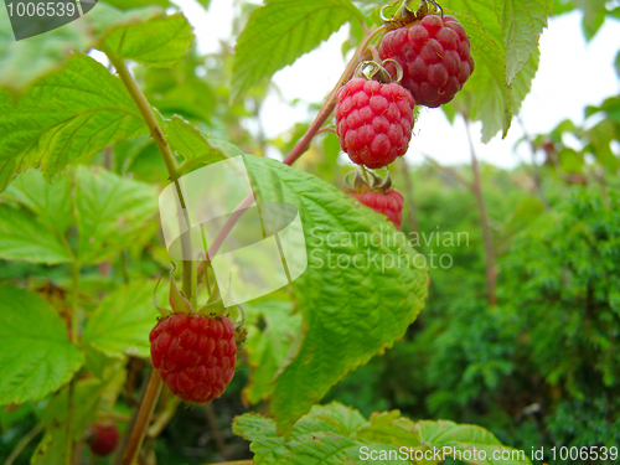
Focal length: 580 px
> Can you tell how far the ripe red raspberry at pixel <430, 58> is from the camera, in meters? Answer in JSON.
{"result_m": 0.129}
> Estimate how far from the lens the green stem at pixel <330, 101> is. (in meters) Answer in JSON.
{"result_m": 0.143}
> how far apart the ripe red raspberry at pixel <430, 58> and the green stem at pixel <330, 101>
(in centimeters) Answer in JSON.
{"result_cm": 2.7}
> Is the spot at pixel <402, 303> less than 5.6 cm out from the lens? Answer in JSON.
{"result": false}
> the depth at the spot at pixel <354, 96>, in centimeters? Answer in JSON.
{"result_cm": 12.7}
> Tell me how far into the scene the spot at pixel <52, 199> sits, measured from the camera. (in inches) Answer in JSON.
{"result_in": 8.2}
